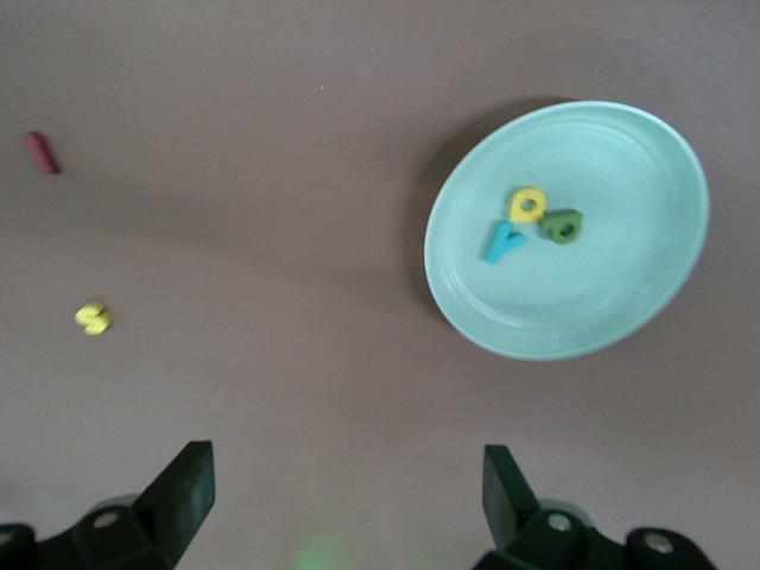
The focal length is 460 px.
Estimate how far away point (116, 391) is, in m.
0.428
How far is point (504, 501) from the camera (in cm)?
12.1
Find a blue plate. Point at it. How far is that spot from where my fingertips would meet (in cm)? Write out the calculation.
Where the fingertips would meet: pixel (352, 454), depth ~ 16.4 cm
Blue plate: pixel (608, 160), depth ~ 31.8 cm
Ahead = object depth - fingertip depth = 31.8 - 16.4 = 15.4 cm
Right of the fingertips ~ 16.8 cm
Down from the fingertips ~ -14.8 cm
Total distance = sqrt(ahead**2 + right**2 + down**2) = sqrt(15.4**2 + 16.8**2 + (-14.8)**2) = 27.2 cm
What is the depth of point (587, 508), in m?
0.504
